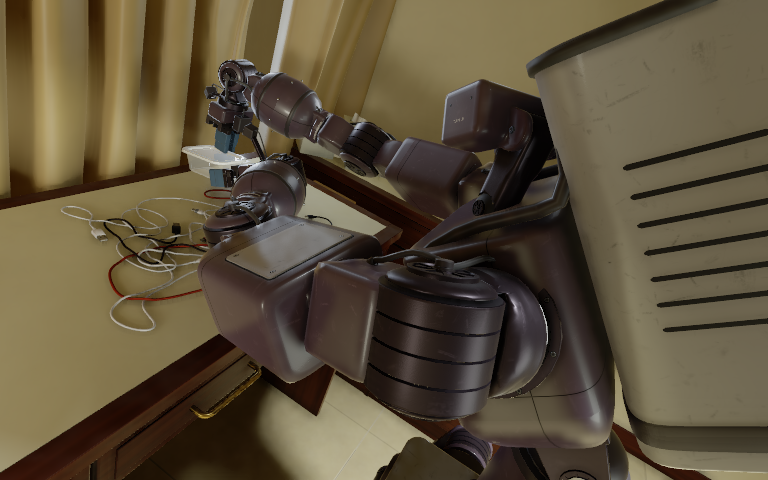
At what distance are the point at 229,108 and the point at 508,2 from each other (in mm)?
1111

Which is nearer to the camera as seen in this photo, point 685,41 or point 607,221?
point 685,41

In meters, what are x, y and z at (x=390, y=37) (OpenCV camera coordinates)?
(0.026, -0.817, 1.793)

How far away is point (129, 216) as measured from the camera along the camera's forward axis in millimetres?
839

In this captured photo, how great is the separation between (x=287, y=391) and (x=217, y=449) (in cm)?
29.3

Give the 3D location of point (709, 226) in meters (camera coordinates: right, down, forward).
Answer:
(0.244, -0.010, 0.333)

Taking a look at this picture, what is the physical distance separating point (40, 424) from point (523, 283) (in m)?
0.522

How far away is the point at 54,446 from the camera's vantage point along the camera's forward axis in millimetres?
461

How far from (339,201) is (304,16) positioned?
1.726 ft

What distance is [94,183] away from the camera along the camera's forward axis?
895 mm

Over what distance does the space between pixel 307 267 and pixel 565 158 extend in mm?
242

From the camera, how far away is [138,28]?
0.845 metres

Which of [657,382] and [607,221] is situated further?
[657,382]

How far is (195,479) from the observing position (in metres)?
1.213

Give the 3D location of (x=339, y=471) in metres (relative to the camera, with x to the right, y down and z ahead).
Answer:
(-0.137, 0.714, 1.371)

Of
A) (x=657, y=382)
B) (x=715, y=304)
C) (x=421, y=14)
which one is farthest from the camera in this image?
(x=421, y=14)

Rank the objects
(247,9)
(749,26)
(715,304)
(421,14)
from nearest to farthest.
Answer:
1. (749,26)
2. (715,304)
3. (247,9)
4. (421,14)

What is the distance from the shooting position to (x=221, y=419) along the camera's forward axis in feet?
4.556

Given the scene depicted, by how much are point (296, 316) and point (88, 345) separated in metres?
0.357

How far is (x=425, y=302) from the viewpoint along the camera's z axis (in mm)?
314

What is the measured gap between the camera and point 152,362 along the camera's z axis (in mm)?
585

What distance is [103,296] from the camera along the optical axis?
2.142ft

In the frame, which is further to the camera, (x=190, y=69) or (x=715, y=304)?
(x=190, y=69)
